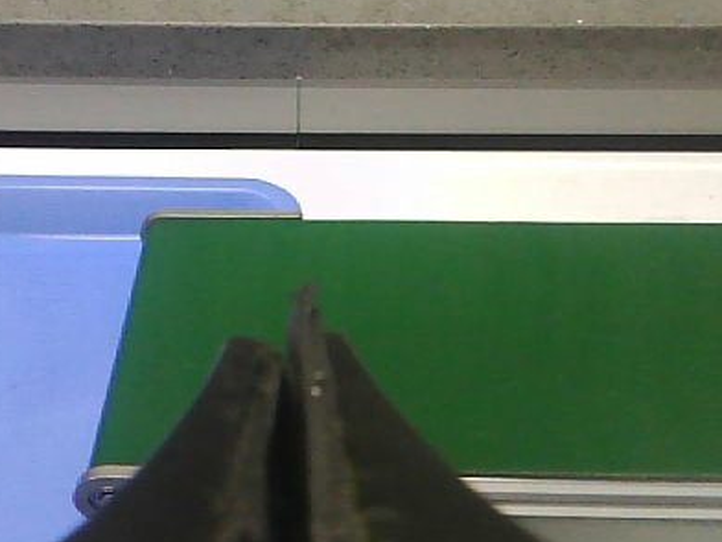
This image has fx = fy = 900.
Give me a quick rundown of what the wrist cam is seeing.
A dark, blurry gripper points up from the bottom of the frame over a flat green surface that looks like a conveyor belt with a metal edge. There's a blue surface on the left, and a white strip and a speckled grey band run across the top. No loose items are on the green area.
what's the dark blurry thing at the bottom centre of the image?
It looks like the robot's own gripper, out of focus.
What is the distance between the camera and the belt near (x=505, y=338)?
~38.8 centimetres
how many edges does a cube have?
12 edges
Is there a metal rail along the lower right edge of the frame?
Yes, a silvery one.
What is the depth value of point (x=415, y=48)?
~57.4 centimetres
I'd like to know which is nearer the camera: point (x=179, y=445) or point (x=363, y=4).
point (x=179, y=445)
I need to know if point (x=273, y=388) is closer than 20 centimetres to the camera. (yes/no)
yes
